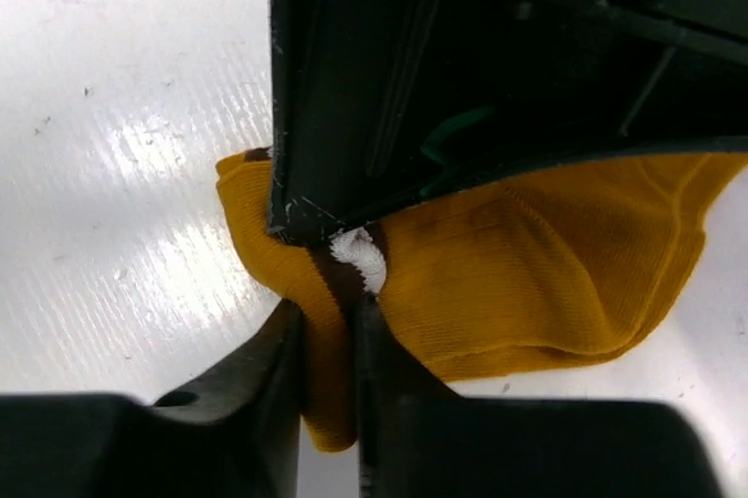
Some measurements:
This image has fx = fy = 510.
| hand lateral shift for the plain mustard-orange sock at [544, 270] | Right by 2.5 in |
